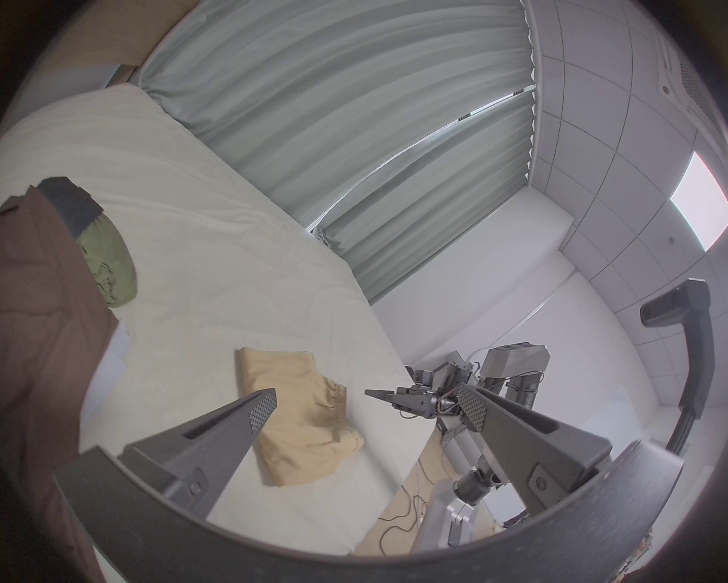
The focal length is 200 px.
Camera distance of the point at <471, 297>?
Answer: around 7ft
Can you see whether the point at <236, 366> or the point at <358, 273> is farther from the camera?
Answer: the point at <358, 273>
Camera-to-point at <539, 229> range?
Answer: around 6ft
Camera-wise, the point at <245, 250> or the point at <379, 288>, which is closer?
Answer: the point at <245, 250>
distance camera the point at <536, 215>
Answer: around 6ft
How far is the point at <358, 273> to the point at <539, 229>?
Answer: around 8ft
